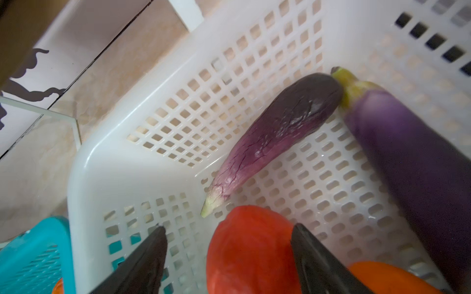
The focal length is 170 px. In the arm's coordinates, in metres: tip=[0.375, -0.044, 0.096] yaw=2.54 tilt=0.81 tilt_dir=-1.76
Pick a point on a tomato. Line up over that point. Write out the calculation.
Tomato: at (247, 264)
Going straight down, the gripper lands at: (257, 213)
Offset right in the picture ≈ 0.012 m, ignoring height (the point only appears left of the landing spot because of the viewpoint)
Offset up in the picture ≈ -0.012 m
Picture right, in the arm's axes = (cos(yaw), sin(yaw)) = (cos(2.54), sin(2.54)) = (-0.824, 0.566)
Picture up, in the arm's axes = (-sin(yaw), cos(yaw)) = (-0.566, -0.824)
Move = offset right × picture right + offset up × picture up = 0.012 × (-0.824, 0.566) + (-0.012) × (-0.566, -0.824) = (-0.003, 0.017) m
New position = tip + move = (0.375, -0.044) + (-0.003, 0.017) = (0.372, -0.027) m
Distance to move = √((-0.003)² + 0.017²) = 0.017 m
Lined up before moving (within 0.02 m)? 0.017 < 0.02, so yes
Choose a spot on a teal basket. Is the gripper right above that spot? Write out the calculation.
Teal basket: at (36, 256)
Going straight down, the gripper lands at: (257, 213)
Offset right in the picture ≈ -0.175 m
Offset up in the picture ≈ -0.030 m
Picture right, in the arm's axes = (cos(yaw), sin(yaw)) = (cos(2.54), sin(2.54)) = (-0.824, 0.566)
Picture up, in the arm's axes = (-sin(yaw), cos(yaw)) = (-0.566, -0.824)
Move = offset right × picture right + offset up × picture up = -0.175 × (-0.824, 0.566) + (-0.030) × (-0.566, -0.824) = (0.161, -0.074) m
New position = tip + move = (0.375, -0.044) + (0.161, -0.074) = (0.536, -0.118) m
Distance to move = √(0.161² + (-0.074)²) = 0.177 m
Lined up (within 0.02 m)? 0.177 ≥ 0.02, so no
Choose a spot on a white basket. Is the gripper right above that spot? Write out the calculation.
White basket: at (149, 160)
Going straight down, the gripper lands at: (257, 213)
Offset right in the picture ≈ -0.081 m
Offset up in the picture ≈ 0.046 m
Picture right, in the arm's axes = (cos(yaw), sin(yaw)) = (cos(2.54), sin(2.54)) = (-0.824, 0.566)
Picture up, in the arm's axes = (-sin(yaw), cos(yaw)) = (-0.566, -0.824)
Move = offset right × picture right + offset up × picture up = -0.081 × (-0.824, 0.566) + 0.046 × (-0.566, -0.824) = (0.041, -0.084) m
New position = tip + move = (0.375, -0.044) + (0.041, -0.084) = (0.416, -0.128) m
Distance to move = √(0.041² + (-0.084)²) = 0.093 m
Lined up (within 0.02 m)? 0.093 ≥ 0.02, so no
